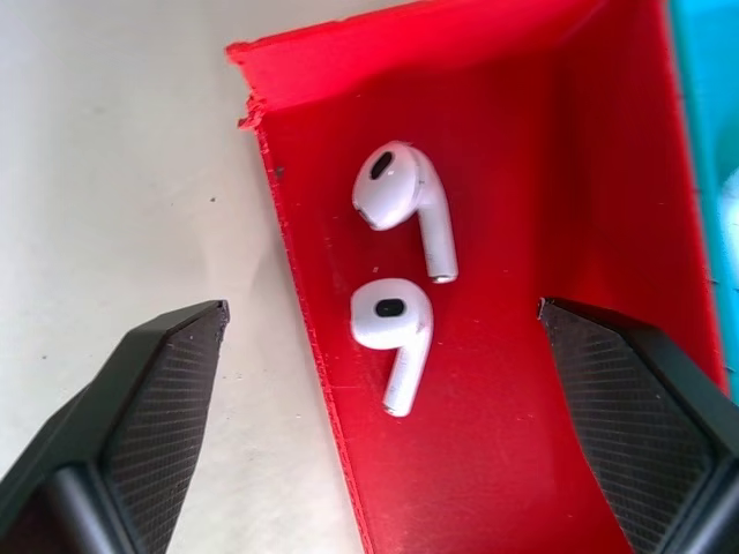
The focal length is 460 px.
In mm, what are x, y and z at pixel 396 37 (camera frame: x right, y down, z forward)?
(7, -50, 94)

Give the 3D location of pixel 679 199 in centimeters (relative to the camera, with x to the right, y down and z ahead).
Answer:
(6.8, -1.7, 9.6)

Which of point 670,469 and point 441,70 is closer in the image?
point 670,469

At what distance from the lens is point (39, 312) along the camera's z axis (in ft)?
0.427

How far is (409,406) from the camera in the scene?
12.3 cm

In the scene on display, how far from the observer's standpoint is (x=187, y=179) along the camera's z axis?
127mm

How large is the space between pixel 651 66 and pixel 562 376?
0.068 m

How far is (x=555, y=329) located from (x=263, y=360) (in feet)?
0.256

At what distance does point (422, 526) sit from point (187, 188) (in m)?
0.117

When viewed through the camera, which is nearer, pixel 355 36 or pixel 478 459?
pixel 355 36

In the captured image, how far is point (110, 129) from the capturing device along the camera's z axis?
0.416 feet

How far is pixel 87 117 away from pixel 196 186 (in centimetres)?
3.7

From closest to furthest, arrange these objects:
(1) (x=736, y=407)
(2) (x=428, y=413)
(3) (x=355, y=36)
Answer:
(1) (x=736, y=407) < (3) (x=355, y=36) < (2) (x=428, y=413)

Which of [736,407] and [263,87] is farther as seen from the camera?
[263,87]

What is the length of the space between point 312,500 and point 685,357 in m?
0.105

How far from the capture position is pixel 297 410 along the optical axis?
0.130 m

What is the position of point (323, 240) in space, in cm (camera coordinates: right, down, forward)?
(-1.1, -1.0, 12.3)

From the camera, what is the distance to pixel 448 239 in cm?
11.7

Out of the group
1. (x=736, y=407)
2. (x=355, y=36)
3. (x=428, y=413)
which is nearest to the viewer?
(x=736, y=407)

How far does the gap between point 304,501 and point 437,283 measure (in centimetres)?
7.5

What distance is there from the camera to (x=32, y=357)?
0.131 m

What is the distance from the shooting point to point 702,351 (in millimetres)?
98

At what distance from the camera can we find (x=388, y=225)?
115mm
